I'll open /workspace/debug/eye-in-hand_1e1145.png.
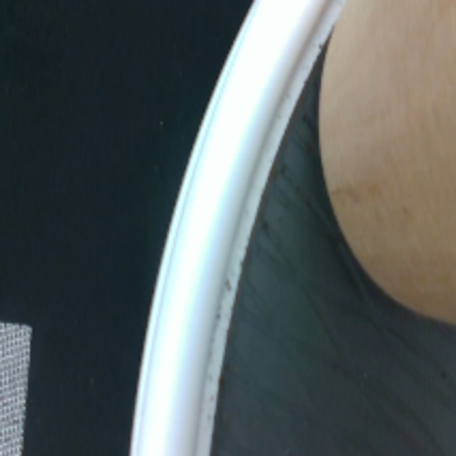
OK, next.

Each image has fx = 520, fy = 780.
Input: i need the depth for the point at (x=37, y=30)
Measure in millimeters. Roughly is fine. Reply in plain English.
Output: In camera coordinates, the point at (x=37, y=30) has a depth of 303 millimetres.
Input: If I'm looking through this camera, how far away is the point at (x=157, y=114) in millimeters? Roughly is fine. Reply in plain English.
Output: Looking through the camera, the point at (x=157, y=114) is about 303 millimetres away.
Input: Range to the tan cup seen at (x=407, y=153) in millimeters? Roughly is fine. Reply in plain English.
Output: The camera depth at the tan cup seen at (x=407, y=153) is 76 millimetres.
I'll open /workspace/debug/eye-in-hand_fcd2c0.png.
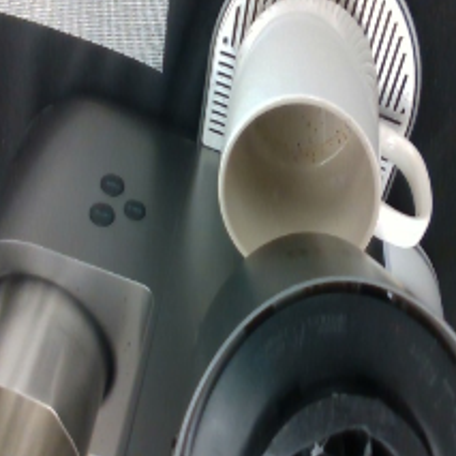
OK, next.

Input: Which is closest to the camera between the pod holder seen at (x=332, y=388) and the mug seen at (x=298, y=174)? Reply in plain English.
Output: Of the two, the pod holder seen at (x=332, y=388) and the mug seen at (x=298, y=174), the one nearest the camera is the pod holder.
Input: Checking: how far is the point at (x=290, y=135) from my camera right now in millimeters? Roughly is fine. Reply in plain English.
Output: The point at (x=290, y=135) sits 388 millimetres from the camera.
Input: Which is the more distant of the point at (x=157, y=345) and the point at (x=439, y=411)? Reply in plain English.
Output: When the point at (x=157, y=345) and the point at (x=439, y=411) are compared by camera distance, the farther is the point at (x=157, y=345).
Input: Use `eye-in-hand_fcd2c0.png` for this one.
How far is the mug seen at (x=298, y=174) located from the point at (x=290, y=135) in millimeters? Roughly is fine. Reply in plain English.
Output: Between the mug seen at (x=298, y=174) and the point at (x=290, y=135), the distance is 20 millimetres.
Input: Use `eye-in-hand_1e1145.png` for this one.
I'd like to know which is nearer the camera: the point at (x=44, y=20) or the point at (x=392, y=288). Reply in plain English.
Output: For the point at (x=44, y=20) versus the point at (x=392, y=288), closer to the camera is the point at (x=392, y=288).
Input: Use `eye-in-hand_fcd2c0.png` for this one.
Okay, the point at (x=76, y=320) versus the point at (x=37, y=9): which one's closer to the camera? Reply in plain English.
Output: Out of the point at (x=76, y=320) and the point at (x=37, y=9), closest to the camera is the point at (x=76, y=320).
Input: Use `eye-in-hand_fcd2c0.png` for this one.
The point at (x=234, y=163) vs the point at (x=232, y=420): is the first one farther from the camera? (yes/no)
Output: Yes.
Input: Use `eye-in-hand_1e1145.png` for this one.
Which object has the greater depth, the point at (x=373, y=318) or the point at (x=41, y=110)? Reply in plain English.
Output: Of the pair the point at (x=373, y=318) and the point at (x=41, y=110), the one farther out is the point at (x=41, y=110).
